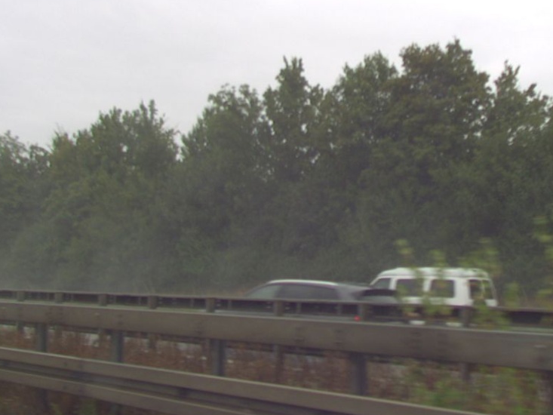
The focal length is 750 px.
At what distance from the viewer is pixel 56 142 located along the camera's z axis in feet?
214

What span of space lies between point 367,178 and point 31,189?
1416 inches

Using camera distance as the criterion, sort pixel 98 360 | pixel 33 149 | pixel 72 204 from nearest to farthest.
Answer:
pixel 98 360 < pixel 72 204 < pixel 33 149

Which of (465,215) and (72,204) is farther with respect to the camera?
(72,204)

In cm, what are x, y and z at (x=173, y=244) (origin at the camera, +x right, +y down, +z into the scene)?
(-617, 215, 4581)

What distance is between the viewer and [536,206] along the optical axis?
98.6 feet

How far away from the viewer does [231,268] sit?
4147cm

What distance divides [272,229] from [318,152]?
16.8ft

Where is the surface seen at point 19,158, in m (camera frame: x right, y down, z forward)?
(-22.97, -4.25, 68.98)

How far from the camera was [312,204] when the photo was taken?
3868 cm

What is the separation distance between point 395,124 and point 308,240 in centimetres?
720

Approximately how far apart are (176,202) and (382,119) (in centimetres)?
1408

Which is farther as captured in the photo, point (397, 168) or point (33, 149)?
point (33, 149)

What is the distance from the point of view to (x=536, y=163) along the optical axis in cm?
3056

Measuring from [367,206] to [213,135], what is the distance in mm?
10596

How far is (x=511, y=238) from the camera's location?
99.7ft

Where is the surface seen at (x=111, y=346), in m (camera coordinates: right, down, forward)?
(-2.51, 2.07, 11.51)

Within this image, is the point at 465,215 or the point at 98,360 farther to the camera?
the point at 465,215

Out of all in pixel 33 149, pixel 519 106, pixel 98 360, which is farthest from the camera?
pixel 33 149

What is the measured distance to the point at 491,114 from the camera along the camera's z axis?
116 ft

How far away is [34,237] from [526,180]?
38395 mm

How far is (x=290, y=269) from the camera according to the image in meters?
38.7

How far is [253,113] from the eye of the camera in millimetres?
42156
